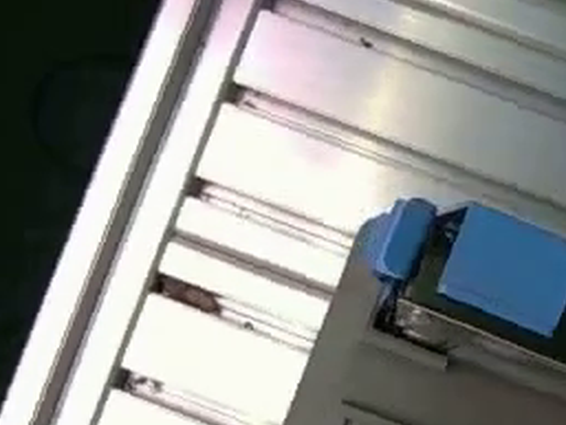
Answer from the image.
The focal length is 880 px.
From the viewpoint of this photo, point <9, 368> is 48.1 in away.
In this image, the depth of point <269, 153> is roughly 13.9 in.
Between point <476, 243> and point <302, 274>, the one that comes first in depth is point <476, 243>.
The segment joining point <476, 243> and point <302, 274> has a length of 6.6 in.
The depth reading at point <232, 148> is 14.0 in.
